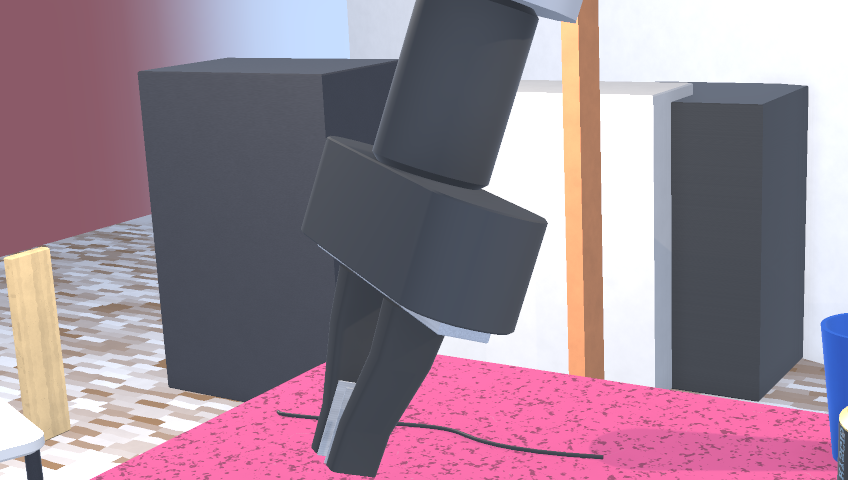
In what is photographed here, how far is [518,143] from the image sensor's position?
3.616 meters

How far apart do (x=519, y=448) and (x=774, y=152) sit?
2730 millimetres

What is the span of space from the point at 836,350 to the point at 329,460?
16.87 inches

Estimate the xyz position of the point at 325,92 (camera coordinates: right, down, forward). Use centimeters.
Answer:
(-25.8, -38.7, 333.4)

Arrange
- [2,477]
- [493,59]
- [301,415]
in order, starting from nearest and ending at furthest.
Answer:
[493,59]
[301,415]
[2,477]

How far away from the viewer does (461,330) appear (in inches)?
18.99

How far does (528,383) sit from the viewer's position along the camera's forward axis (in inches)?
41.09

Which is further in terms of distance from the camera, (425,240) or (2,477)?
(2,477)

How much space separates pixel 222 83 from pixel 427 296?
3.113 metres

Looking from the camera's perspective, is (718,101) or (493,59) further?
(718,101)

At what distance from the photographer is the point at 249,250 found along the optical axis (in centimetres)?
358.3

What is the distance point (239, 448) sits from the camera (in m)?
0.937

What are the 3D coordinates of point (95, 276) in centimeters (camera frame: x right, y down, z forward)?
(-136.5, 15.2, 528.8)

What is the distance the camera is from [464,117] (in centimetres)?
50.8

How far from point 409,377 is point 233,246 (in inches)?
123.45

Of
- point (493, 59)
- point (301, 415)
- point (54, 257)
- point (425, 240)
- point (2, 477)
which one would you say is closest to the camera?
point (425, 240)

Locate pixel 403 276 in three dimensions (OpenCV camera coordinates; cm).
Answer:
(-0.8, 1.4, 48.2)

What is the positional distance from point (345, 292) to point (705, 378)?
3180mm

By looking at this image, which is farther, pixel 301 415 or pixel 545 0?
pixel 301 415

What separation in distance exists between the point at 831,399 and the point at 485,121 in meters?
0.449

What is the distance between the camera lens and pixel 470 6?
1.645 ft

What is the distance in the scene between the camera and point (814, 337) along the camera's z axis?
3.822 meters

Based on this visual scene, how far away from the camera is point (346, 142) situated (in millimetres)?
574
